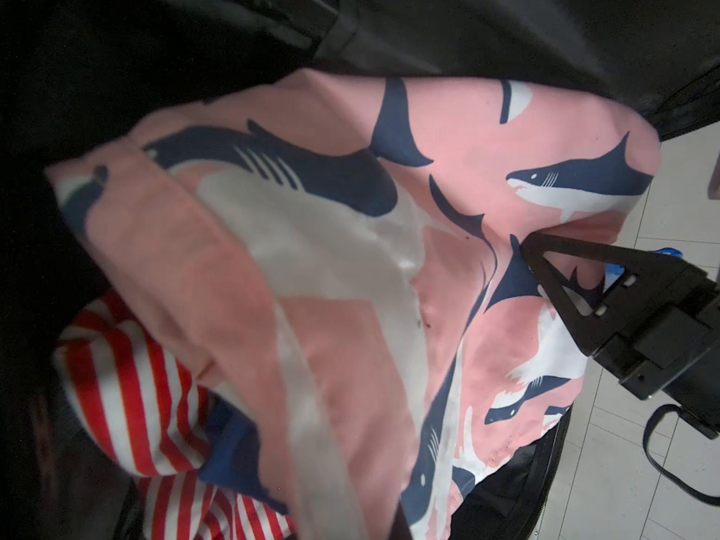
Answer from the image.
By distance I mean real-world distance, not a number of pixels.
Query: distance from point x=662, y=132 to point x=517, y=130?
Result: About 16.5 cm.
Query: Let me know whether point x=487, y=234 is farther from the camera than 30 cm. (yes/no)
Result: No.
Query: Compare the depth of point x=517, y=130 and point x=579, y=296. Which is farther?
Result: Point x=579, y=296.
